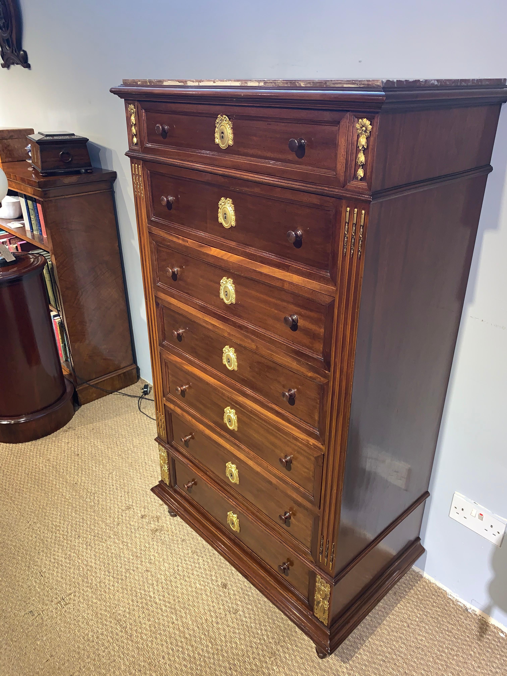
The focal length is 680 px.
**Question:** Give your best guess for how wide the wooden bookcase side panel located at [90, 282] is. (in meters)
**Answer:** The real-world width of the wooden bookcase side panel located at [90, 282] is close to 0.27 m.

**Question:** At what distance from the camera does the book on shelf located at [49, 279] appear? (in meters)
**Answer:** The picture puts the book on shelf located at [49, 279] at a depth of 2.99 m.

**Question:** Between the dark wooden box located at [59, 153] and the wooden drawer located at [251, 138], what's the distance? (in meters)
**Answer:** Between the dark wooden box located at [59, 153] and the wooden drawer located at [251, 138], the distance is 1.36 m.

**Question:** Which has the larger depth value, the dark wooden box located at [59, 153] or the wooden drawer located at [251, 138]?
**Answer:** Out of the dark wooden box located at [59, 153] and the wooden drawer located at [251, 138], the one further from the camera is the dark wooden box.

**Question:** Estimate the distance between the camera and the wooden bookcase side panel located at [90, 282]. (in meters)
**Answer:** The wooden bookcase side panel located at [90, 282] lies at roughly 2.97 m from the camera.

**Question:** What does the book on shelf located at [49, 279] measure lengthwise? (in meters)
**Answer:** The real-world length of the book on shelf located at [49, 279] comes to approximately 0.28 m.

